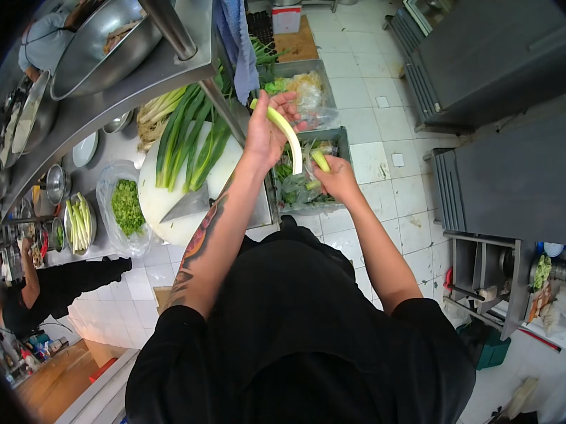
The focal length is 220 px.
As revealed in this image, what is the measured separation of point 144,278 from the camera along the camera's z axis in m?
1.504

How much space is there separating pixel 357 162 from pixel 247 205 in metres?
1.289

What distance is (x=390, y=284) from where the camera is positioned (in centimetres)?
40.6

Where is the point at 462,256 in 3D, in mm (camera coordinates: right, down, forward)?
(1420, 349, 1271)

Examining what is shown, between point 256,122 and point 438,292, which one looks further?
point 438,292

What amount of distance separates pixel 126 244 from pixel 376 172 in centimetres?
151.9

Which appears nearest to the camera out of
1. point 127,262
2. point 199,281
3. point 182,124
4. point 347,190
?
point 199,281

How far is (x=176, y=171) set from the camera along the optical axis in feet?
1.867

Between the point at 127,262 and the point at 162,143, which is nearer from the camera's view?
the point at 162,143

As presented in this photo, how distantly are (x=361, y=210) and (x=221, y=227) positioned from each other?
286 millimetres

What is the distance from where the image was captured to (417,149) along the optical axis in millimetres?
1430

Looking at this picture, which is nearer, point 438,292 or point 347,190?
point 347,190

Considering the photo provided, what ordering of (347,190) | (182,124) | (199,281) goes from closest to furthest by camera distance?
(199,281), (347,190), (182,124)

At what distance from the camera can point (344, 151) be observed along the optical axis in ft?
2.976

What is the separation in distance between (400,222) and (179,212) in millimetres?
1466

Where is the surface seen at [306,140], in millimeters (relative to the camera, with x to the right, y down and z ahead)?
(108, -345, 1014)

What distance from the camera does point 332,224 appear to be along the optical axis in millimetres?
1434

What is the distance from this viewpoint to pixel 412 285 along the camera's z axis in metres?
0.392

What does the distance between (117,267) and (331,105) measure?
1806mm

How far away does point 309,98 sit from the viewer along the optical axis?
90.0 cm

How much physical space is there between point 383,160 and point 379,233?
119.6 centimetres

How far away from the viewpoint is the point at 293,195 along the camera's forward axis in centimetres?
103.1

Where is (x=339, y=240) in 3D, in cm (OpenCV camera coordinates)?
(39.1, 19.5, 146.6)
